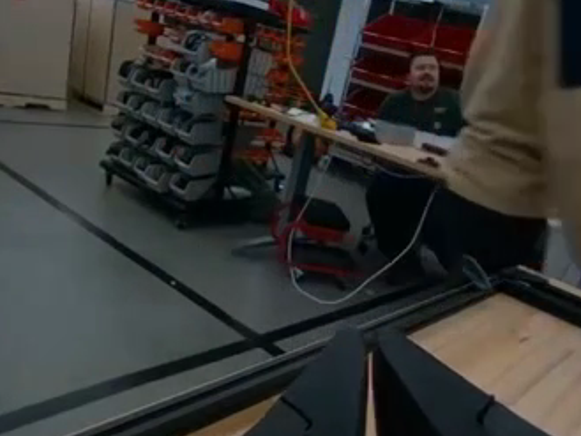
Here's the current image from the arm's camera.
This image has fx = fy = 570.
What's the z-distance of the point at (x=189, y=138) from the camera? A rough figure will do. 137 in
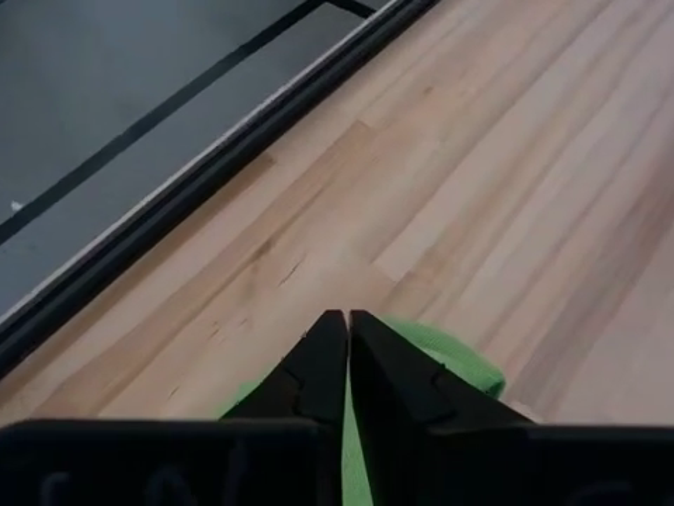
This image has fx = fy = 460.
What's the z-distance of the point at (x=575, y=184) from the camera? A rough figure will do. 14 in
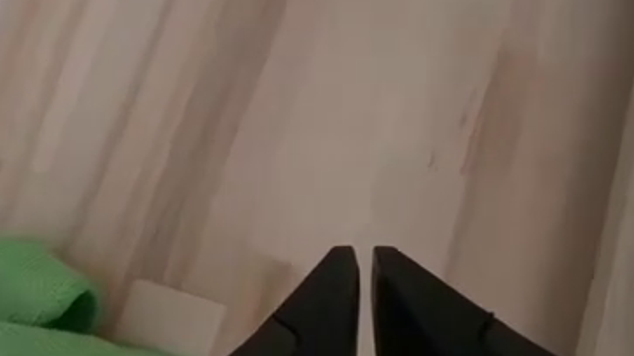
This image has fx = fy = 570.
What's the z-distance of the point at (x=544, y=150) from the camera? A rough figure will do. 11 in
